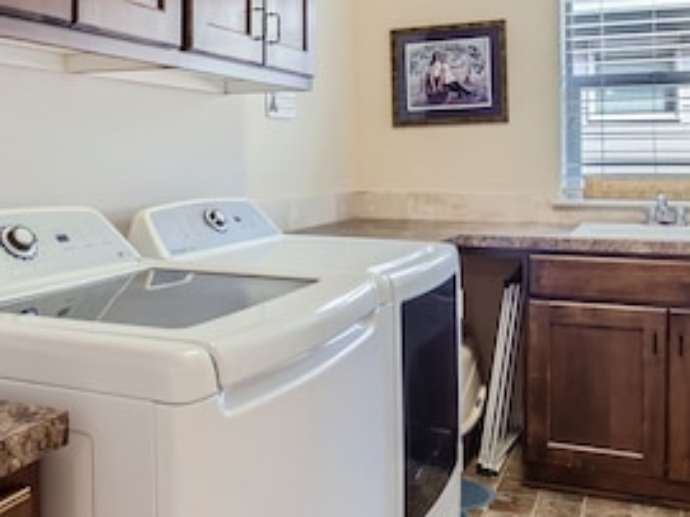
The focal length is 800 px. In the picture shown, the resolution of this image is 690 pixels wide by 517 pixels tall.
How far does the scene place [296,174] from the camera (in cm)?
308

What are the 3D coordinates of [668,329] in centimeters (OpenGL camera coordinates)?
(107, -23, -270)

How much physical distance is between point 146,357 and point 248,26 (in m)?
1.16

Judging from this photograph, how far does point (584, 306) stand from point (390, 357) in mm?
1315

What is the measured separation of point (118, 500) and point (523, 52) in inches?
112

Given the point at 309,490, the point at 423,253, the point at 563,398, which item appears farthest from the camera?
the point at 563,398

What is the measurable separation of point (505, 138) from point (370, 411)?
7.14 ft

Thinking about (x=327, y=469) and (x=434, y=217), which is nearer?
(x=327, y=469)

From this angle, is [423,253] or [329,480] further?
[423,253]

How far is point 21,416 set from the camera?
3.18 ft

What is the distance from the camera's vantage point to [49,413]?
98cm

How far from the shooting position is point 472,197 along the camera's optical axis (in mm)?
3504

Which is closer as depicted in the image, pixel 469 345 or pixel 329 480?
pixel 329 480

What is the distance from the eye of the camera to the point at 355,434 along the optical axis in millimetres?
1433

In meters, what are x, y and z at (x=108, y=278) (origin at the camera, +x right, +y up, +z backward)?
(-0.48, -0.04, -1.61)

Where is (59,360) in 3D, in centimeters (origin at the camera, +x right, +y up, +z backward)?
(-37, -13, -103)

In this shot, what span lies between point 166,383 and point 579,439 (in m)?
2.18

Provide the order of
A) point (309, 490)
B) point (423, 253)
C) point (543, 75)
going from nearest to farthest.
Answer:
point (309, 490)
point (423, 253)
point (543, 75)

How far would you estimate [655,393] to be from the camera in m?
2.74

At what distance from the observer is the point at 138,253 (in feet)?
6.02

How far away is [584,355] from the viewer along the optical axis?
2.80 meters

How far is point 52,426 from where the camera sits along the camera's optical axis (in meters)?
0.97

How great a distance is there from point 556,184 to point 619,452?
1.12 m
